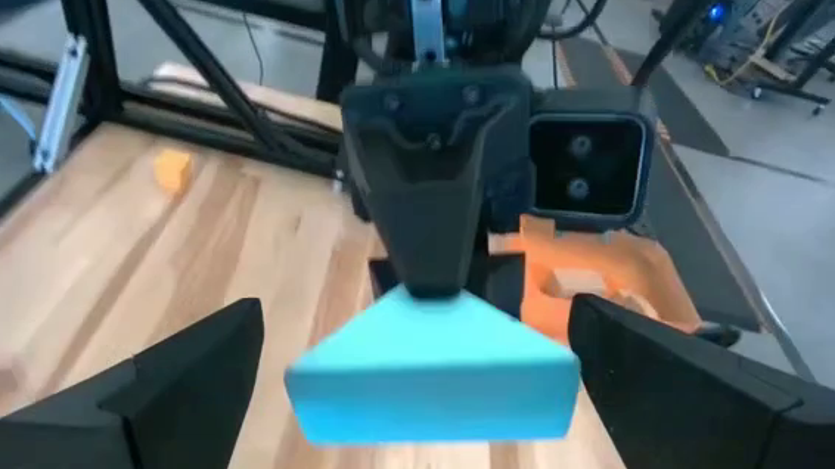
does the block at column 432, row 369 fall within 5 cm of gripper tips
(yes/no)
yes
